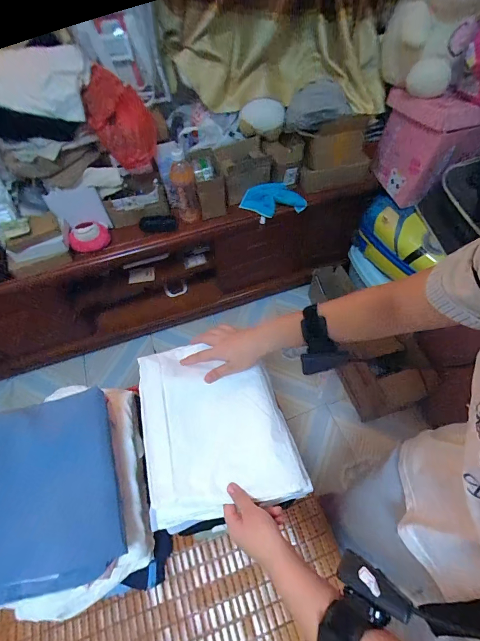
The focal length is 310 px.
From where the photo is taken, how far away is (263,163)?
0.97 m

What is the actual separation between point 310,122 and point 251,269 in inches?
22.13

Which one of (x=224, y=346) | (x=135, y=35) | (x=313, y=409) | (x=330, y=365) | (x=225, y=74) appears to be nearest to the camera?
(x=330, y=365)

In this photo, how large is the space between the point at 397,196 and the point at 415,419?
816 millimetres

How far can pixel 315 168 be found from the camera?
1006 millimetres

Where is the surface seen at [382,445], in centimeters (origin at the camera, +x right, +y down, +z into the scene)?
(53.1, 46.6, 116.9)

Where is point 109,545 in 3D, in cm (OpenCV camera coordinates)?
(-19.4, 33.5, 46.6)

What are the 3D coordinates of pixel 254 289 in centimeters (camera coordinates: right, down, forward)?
(6.5, -13.9, 143.0)

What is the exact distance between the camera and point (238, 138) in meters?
0.96

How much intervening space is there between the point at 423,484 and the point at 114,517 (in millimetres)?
452

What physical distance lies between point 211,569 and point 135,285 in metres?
0.95

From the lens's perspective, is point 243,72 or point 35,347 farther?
point 35,347

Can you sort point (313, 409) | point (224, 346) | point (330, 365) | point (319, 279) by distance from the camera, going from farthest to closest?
1. point (319, 279)
2. point (313, 409)
3. point (224, 346)
4. point (330, 365)

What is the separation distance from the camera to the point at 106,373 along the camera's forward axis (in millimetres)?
1498

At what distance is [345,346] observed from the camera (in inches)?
18.22

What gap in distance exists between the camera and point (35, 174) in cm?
87.3

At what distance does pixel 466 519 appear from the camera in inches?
12.89

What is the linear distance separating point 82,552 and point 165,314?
1035 mm

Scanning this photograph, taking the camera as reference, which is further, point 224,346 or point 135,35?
point 135,35

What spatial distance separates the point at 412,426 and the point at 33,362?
61.76 inches

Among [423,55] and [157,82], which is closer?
[423,55]

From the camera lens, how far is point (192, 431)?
19.53 inches

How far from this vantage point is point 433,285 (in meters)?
0.32
